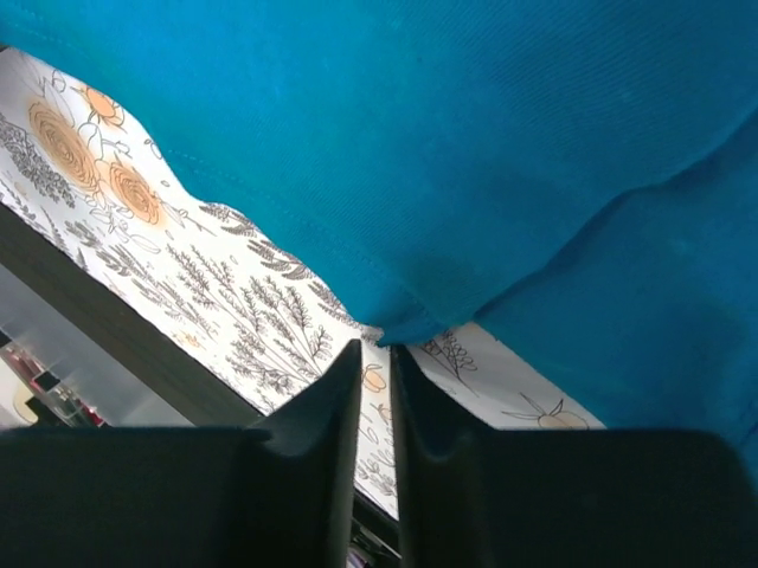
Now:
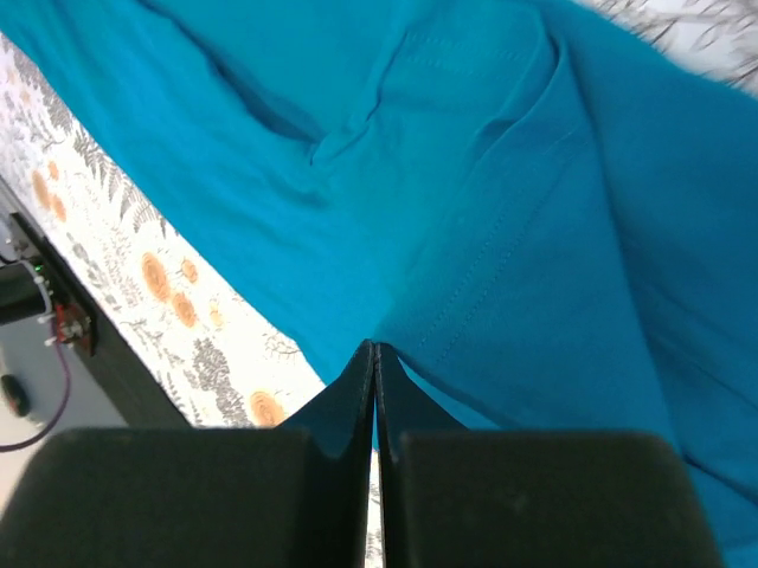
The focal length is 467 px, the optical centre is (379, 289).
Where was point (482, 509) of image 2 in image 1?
on the gripper
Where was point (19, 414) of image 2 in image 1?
out of view
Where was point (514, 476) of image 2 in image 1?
on the gripper
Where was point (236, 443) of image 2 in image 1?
on the gripper
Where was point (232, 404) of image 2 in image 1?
[27, 155]
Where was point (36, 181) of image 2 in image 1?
out of view
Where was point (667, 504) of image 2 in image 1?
on the gripper
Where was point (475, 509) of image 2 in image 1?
on the gripper
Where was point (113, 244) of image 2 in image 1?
out of view
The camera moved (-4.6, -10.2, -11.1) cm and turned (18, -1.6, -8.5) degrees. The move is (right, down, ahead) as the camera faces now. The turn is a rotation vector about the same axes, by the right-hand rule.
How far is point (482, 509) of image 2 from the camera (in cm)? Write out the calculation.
In image 1: it moves with the camera, so can't triangulate
Estimated depth ≈ 3.0 cm
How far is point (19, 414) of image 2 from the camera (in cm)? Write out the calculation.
In image 1: out of view, so can't triangulate
Estimated depth ≈ 87.7 cm
